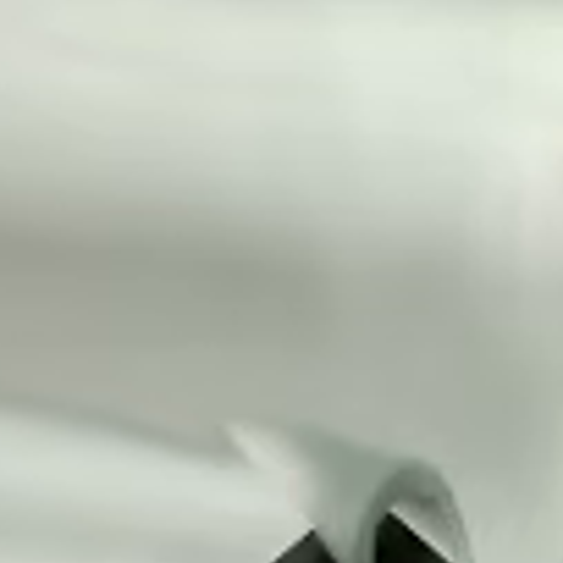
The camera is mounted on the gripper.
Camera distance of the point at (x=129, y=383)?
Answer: 0.270 m
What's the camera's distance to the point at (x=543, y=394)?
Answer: 0.249 m
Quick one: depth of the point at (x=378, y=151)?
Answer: 0.242 m
